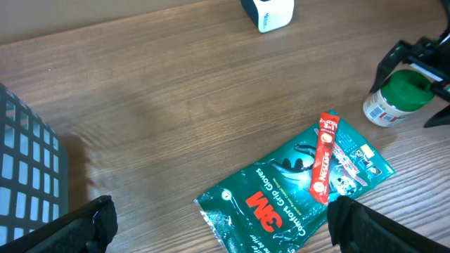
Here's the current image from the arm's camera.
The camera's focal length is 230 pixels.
Input: Tell me the sideways distance I'd have to cover to line up with the green lid.
Output: Right by 27.0 centimeters
Input: tcp to the green pouch along the approach axis, how far
Output: Around 16.9 centimeters
Input: How far sideways must you move the gripper to be aligned with the green pouch?
Output: Right by 5.5 centimeters
